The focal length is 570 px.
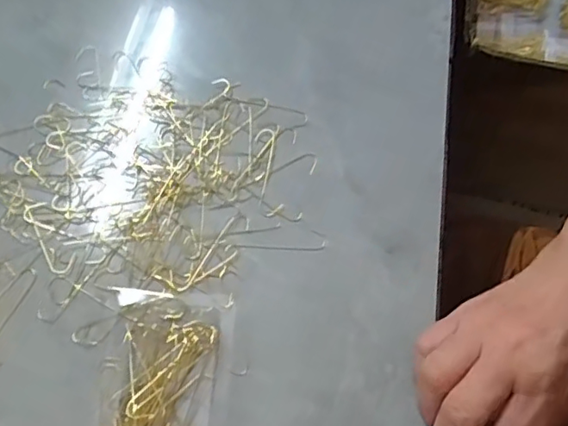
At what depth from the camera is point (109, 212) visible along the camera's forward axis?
36.6cm

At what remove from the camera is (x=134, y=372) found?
0.319m

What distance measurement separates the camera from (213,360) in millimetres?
321

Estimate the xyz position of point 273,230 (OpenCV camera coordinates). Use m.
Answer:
(-0.006, 0.011, 0.356)

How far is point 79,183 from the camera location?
376 mm

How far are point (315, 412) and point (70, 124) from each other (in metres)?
0.250

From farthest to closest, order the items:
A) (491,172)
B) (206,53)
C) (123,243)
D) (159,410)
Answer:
(491,172) → (206,53) → (123,243) → (159,410)

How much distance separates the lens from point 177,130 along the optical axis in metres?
0.389

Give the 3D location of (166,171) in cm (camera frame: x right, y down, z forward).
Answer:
(-7.7, -2.7, 37.6)

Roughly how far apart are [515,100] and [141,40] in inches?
13.92

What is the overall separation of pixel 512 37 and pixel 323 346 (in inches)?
17.13

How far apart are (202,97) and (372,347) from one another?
0.680 ft

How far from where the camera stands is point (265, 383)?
32.0 centimetres

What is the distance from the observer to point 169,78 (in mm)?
407

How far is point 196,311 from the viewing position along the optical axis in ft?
1.095

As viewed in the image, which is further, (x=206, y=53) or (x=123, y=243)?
(x=206, y=53)

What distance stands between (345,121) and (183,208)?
0.124 metres

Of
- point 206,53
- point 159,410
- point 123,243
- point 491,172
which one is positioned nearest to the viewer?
point 159,410

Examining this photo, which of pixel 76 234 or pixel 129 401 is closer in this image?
pixel 129 401

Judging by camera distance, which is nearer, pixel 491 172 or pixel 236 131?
pixel 236 131

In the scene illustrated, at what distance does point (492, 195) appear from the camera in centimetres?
74.8

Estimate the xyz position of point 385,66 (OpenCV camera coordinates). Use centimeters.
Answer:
(7.4, -10.6, 41.3)

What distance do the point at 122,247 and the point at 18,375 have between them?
9.2 centimetres
